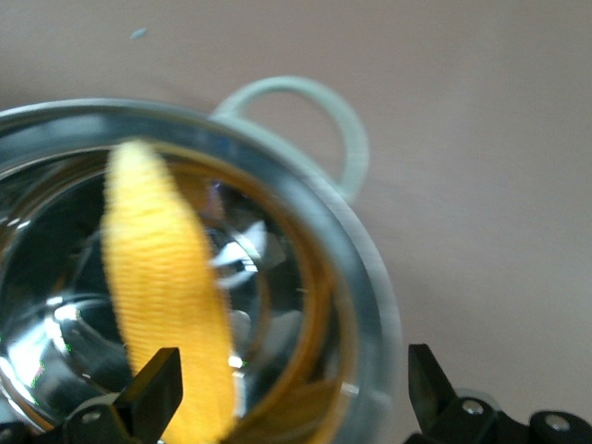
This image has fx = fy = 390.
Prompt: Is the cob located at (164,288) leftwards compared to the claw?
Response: yes

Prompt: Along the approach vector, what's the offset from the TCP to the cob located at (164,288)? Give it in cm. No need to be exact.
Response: 3 cm

